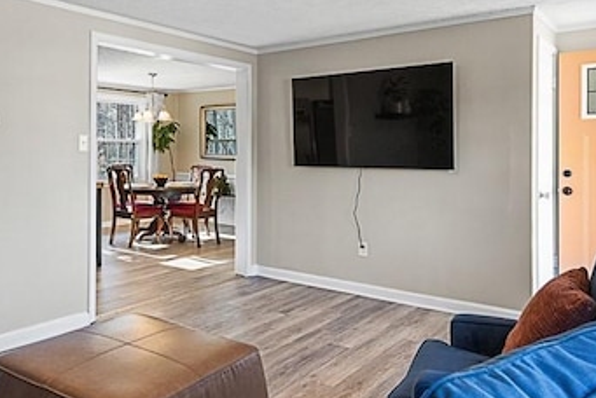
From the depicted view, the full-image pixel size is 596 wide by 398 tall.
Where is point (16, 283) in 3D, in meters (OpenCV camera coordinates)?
(-1.78, 0.54, 3.42)

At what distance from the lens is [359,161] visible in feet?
16.3

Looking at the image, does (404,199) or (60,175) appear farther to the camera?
(404,199)

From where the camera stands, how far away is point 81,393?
1.99m

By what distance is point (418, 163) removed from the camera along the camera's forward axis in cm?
472

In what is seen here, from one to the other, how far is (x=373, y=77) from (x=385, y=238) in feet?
4.43

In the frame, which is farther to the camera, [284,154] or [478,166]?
[284,154]

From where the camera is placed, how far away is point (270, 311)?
4.48 m

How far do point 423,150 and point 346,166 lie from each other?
0.70 m

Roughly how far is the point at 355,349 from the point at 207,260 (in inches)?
117

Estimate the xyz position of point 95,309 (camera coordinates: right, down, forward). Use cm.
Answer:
(-150, 81, 408)

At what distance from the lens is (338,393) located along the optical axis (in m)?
3.07

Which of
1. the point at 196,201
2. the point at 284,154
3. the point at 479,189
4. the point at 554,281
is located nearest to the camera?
the point at 554,281

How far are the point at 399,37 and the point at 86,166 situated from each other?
2751 millimetres

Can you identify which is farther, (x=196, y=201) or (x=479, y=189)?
(x=196, y=201)

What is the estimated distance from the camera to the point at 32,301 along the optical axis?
3.52m

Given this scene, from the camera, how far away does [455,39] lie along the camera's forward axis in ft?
14.9

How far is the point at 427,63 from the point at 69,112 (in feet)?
9.24

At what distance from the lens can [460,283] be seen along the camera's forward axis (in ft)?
15.3

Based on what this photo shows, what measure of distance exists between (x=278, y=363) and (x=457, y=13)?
9.08ft

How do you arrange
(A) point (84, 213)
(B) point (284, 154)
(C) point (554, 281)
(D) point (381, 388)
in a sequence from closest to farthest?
1. (C) point (554, 281)
2. (D) point (381, 388)
3. (A) point (84, 213)
4. (B) point (284, 154)

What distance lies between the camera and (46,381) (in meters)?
2.07

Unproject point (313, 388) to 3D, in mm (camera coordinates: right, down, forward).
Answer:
(59, 968, 3110)
